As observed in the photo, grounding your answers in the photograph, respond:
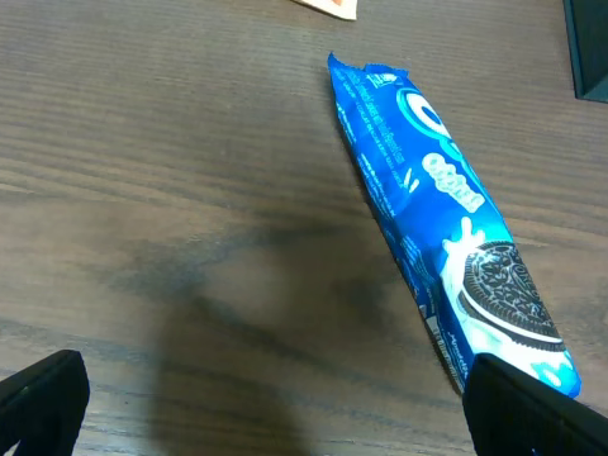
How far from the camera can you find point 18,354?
0.172 metres

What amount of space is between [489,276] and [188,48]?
0.205 m

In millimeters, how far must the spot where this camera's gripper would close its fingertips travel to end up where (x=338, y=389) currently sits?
98

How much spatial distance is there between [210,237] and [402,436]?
0.408ft

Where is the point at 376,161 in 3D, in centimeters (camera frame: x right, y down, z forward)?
(3.3, -3.1, 19.4)

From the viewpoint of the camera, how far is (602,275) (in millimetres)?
217

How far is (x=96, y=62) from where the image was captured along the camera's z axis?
23.2 cm

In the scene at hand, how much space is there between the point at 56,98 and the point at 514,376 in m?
0.249

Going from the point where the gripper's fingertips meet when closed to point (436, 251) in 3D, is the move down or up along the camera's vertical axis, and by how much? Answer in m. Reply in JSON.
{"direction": "up", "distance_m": 0.024}

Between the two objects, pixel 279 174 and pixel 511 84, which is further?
pixel 511 84

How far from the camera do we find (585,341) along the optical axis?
203 mm

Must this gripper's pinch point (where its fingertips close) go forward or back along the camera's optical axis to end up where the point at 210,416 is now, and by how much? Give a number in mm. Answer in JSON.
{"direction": "forward", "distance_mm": 78}

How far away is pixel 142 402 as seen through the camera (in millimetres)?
171

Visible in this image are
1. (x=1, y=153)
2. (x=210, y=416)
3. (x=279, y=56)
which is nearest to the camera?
(x=210, y=416)

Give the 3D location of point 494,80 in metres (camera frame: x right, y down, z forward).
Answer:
(0.115, -0.090, 0.257)

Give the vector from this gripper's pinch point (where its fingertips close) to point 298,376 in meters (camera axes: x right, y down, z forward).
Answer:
(0.005, 0.032, 0.088)

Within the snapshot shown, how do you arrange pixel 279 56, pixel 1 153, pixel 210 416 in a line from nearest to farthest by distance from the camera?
pixel 210 416 < pixel 1 153 < pixel 279 56

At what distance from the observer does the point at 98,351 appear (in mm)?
176

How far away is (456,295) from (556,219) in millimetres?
99

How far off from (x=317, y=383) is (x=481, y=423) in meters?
0.101

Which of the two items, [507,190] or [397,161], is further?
[507,190]

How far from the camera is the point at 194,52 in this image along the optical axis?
0.242 m

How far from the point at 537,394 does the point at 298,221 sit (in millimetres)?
146

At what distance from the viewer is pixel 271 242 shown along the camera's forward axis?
0.204 m

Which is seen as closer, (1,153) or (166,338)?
(166,338)

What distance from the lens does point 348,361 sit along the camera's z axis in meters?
0.187

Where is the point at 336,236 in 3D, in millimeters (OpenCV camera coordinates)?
(16, 4, 209)
